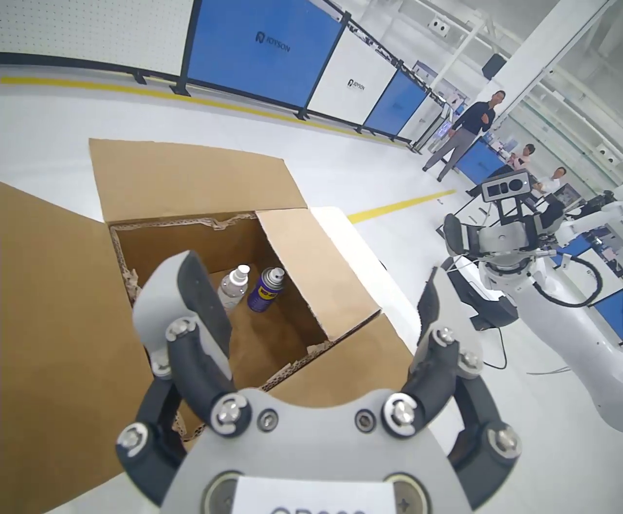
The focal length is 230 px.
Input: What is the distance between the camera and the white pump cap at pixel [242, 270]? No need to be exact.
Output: 32 centimeters, roughly.
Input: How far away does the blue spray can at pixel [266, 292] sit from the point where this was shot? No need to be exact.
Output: Close to 39 centimeters.
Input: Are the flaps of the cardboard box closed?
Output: No, the flaps are open.
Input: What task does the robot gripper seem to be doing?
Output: Picking items from a box
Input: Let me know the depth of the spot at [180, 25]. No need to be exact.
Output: The camera is 157 centimeters from the spot at [180, 25].
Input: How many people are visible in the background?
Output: Three people
